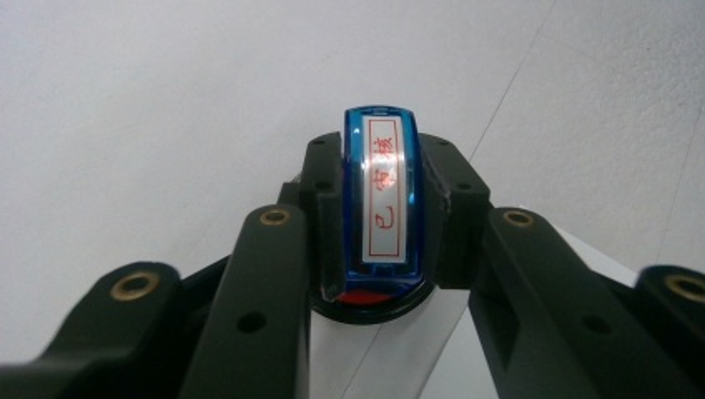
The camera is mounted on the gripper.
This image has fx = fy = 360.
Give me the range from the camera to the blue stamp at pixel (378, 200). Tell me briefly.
Roughly 10.1cm.
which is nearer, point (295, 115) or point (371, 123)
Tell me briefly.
Point (371, 123), by the look of it.
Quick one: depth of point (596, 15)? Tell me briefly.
Point (596, 15) sits about 20.5cm away.
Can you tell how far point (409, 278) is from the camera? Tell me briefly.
About 10.3cm from the camera.
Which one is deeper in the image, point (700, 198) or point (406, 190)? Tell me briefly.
That's point (700, 198).
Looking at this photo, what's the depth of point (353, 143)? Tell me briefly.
It's 10.6cm away.
